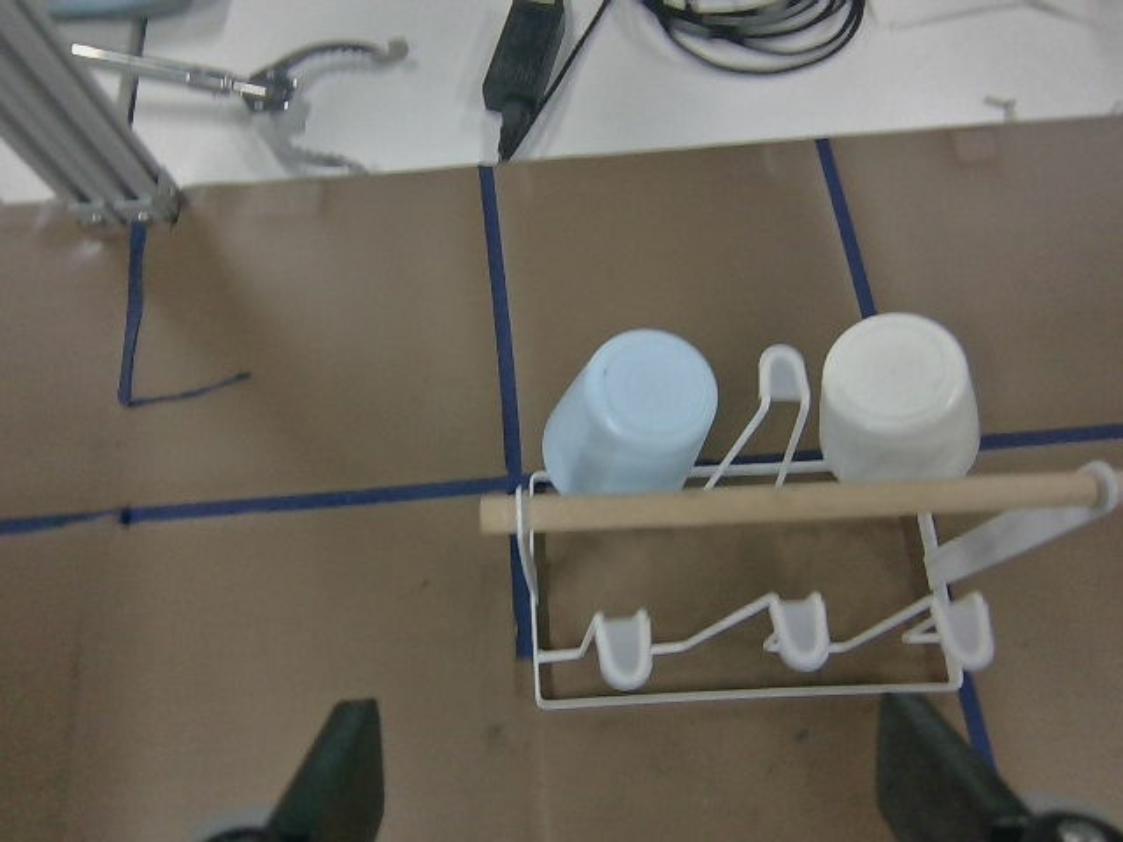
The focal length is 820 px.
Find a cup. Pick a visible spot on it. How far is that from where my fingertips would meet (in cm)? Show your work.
Where the fingertips would meet: pixel (625, 714), depth ≈ 16.0 cm
Cup: pixel (629, 421), depth ≈ 33.3 cm
Forward = object depth − fingertip depth = 33.3 − 16.0 = 17.3 cm
Right of the fingertips ≈ 1.4 cm
Down from the fingertips ≈ -5.7 cm
Straight-line distance = √(forward² + right² + down²) = √(17.3² + 1.4² + (-5.7)²) = 18.3 cm
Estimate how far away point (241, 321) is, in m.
0.530
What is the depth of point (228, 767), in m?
0.435
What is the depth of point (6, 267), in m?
0.547
